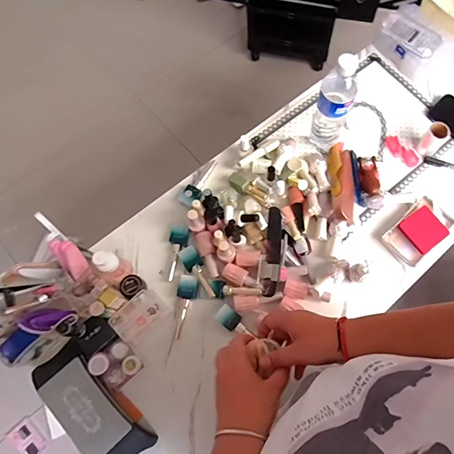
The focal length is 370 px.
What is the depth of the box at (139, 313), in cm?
63.9
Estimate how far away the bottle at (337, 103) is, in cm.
68.9
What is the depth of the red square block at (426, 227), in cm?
70.6
